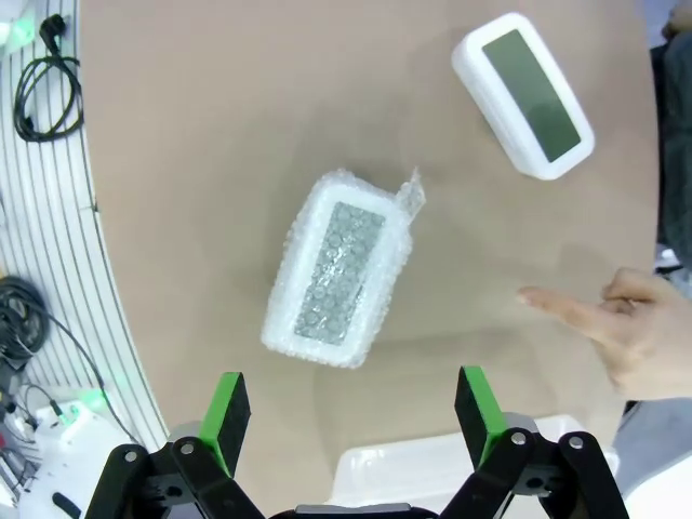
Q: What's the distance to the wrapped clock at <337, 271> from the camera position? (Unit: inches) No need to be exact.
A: 12 in
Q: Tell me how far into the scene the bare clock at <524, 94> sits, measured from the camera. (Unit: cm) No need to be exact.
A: 27 cm
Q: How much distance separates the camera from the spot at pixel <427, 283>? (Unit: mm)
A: 365 mm
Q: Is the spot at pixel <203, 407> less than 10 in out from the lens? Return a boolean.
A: false
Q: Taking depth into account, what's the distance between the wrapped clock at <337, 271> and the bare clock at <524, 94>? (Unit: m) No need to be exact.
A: 0.21 m
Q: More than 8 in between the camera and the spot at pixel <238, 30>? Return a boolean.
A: true
